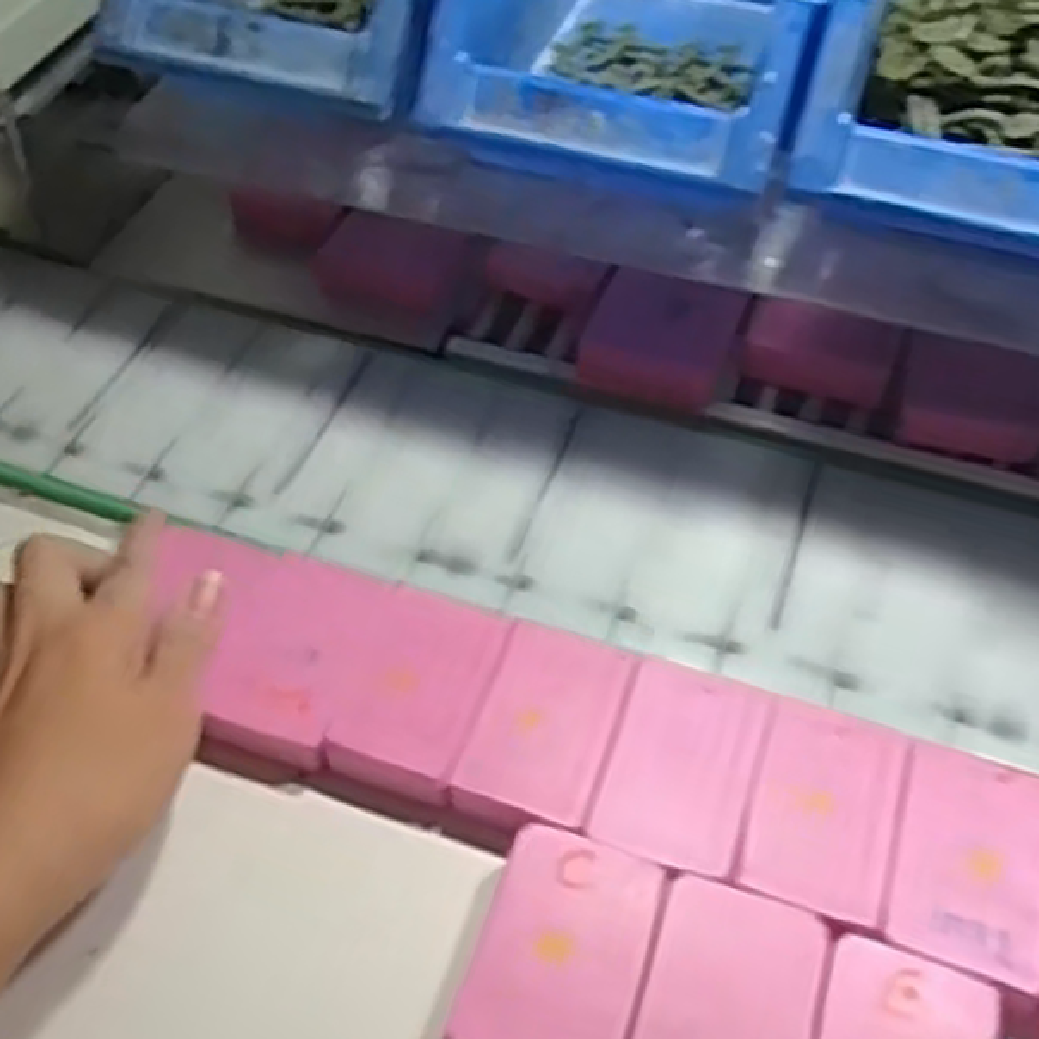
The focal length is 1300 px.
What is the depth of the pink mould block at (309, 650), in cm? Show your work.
Edge pixels: (327, 564), (246, 754)
Physical span ≈ 7.0 cm
Span in pixels = √((327 − 246)² + (754 − 564)²) = 207 px
Depth = focal length × physical span ÷ span in pixels = 1300 × 7.0 ÷ 207 = 44.0 cm
